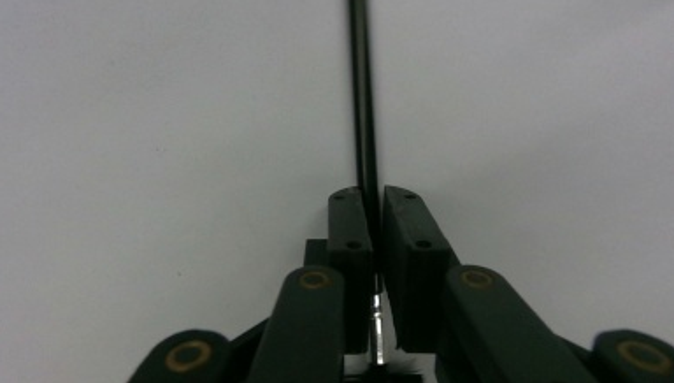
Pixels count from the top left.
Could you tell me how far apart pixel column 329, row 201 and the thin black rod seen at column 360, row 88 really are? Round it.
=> Around 3 centimeters.
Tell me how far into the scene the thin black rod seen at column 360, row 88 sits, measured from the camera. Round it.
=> Around 11 centimeters.
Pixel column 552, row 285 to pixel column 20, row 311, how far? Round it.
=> Around 15 centimeters.
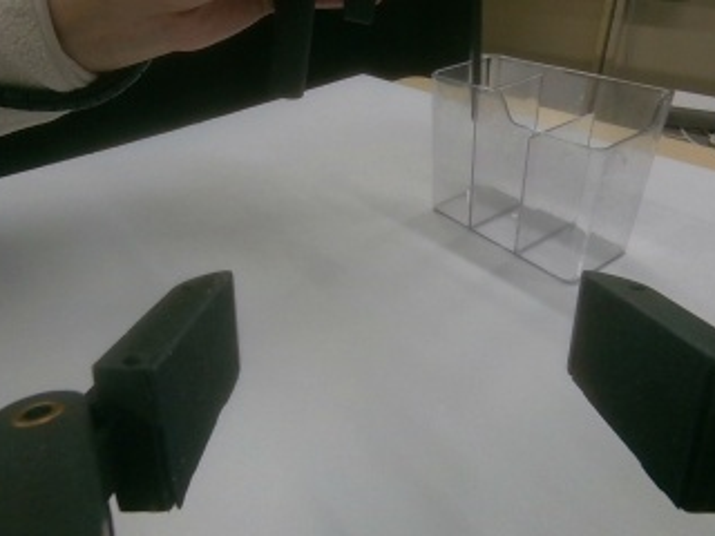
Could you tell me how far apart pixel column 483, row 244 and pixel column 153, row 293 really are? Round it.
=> Around 22 centimeters.
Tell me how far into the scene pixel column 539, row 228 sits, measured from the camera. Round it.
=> Around 29 centimeters.
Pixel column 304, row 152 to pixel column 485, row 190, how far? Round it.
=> Around 22 centimeters.
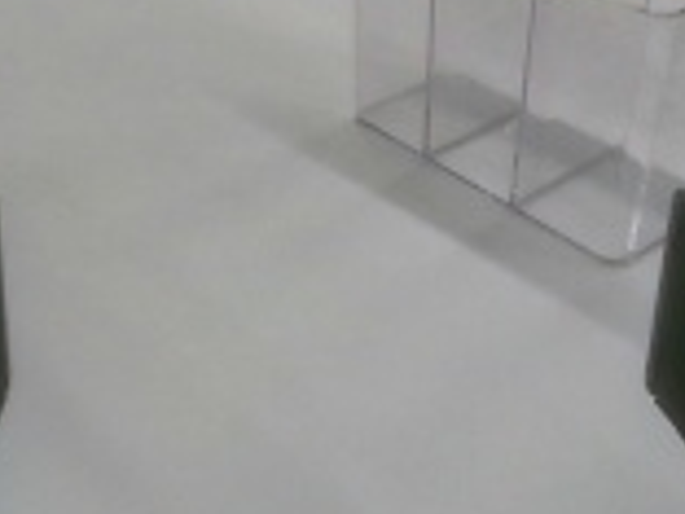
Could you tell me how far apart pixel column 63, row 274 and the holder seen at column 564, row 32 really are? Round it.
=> Around 17 centimeters.
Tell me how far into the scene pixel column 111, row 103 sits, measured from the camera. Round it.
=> Around 39 centimeters.
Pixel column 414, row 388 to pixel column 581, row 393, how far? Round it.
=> Around 4 centimeters.
